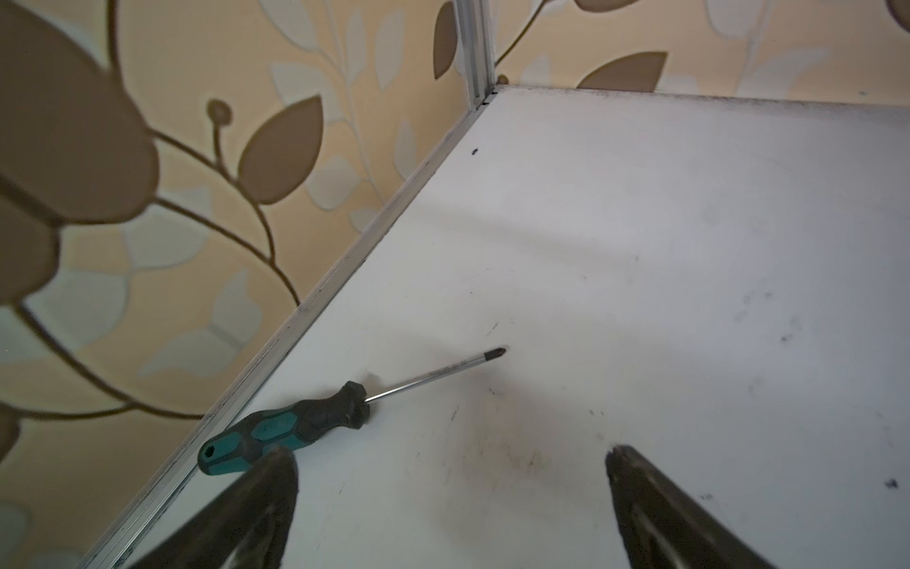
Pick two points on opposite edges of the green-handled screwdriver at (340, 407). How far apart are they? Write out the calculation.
Actual span ~ 20.5 cm
Endpoints: (197, 460), (504, 348)
Span in pixels = sqrt((504 - 197)**2 + (460 - 348)**2) = 327 px
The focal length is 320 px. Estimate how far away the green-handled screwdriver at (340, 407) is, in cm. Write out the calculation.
Distance = focal length * actual span / span in pixels = 320 * 20.5 / 327 = 20.1 cm
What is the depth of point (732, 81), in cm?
35.8
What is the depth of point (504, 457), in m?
0.190
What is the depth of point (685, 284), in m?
0.230
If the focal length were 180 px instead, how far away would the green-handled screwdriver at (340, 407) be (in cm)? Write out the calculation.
Distance = focal length * actual span / span in pixels = 180 * 20.5 / 327 = 11.3 cm
